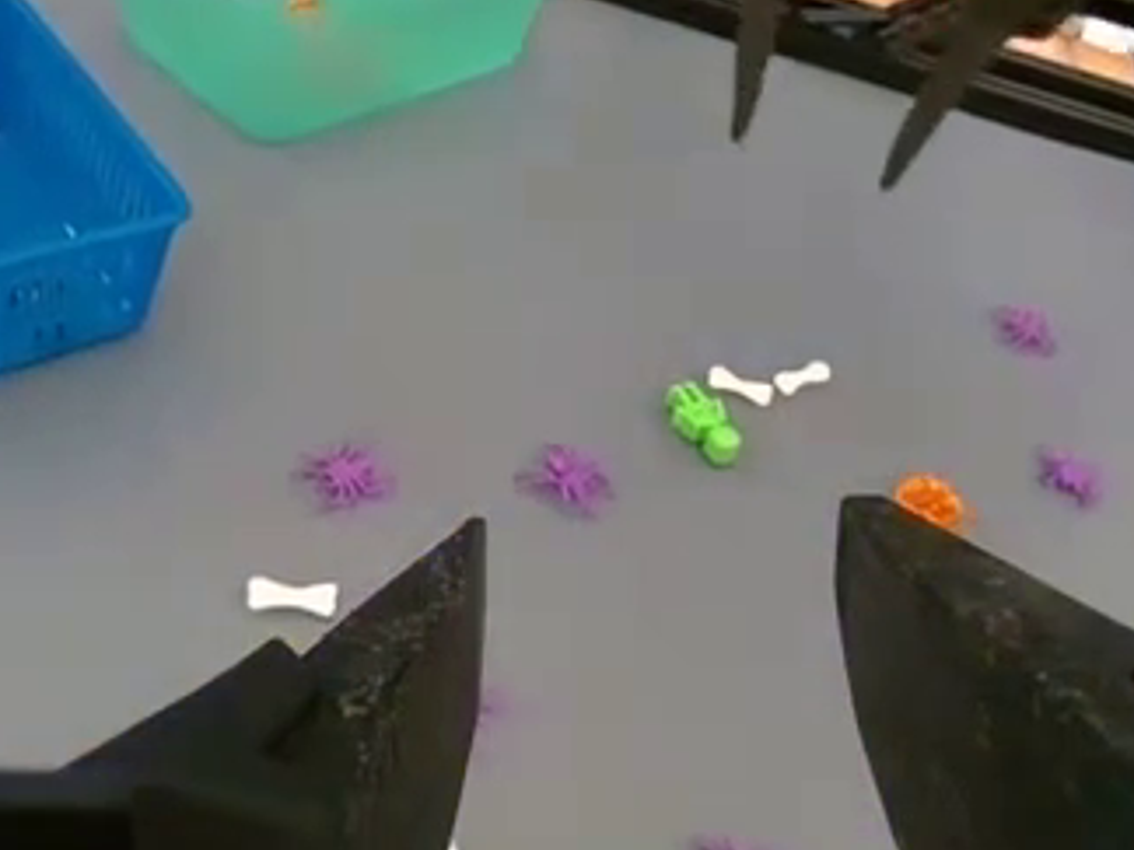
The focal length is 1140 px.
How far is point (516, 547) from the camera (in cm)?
35.6
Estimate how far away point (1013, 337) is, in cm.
50.2
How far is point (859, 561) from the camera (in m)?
0.095
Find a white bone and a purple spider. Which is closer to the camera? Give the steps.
White bone: at (267, 592), depth ~ 32.1 cm
Purple spider: at (565, 473), depth ~ 38.1 cm
Comparison: 32.1 < 38.1
Closer: white bone
